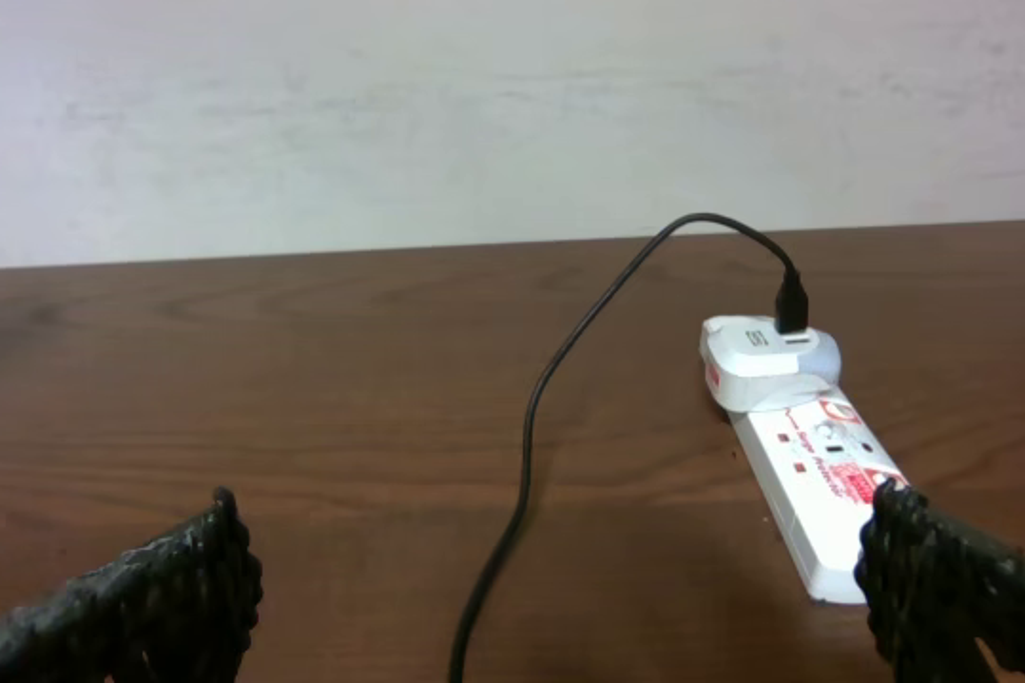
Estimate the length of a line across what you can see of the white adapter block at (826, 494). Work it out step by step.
Physical size ≈ 6.4 cm
Edge pixels: (774, 517), (894, 464)
Size in pixels = √((894 − 774)² + (517 − 464)²) = 131 px
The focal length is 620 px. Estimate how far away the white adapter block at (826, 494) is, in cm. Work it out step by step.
Distance from the camera = focal length × physical size / size in pixels = 620 × 6.4 / 131 = 30.3 cm
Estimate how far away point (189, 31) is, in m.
0.51
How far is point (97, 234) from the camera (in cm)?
59.8
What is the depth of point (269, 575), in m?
0.29
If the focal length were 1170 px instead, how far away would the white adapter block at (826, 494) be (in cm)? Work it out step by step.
Distance from the camera = focal length × physical size / size in pixels = 1170 × 6.4 / 131 = 57.2 cm
